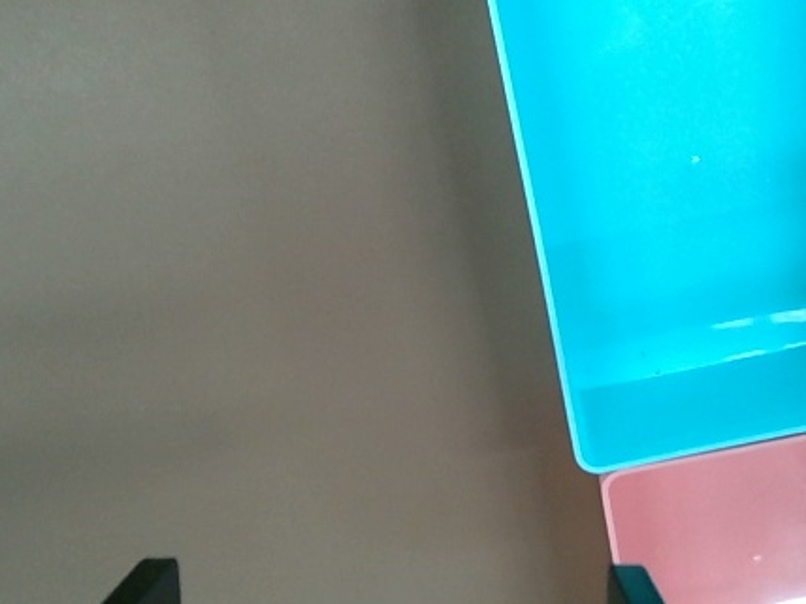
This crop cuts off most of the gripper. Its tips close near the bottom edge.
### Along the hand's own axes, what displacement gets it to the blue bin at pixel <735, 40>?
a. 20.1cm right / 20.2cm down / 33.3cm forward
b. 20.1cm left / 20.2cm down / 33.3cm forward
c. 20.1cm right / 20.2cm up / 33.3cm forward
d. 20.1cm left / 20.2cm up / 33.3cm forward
c. 20.1cm right / 20.2cm up / 33.3cm forward

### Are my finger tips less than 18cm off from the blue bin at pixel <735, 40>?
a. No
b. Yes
a. No

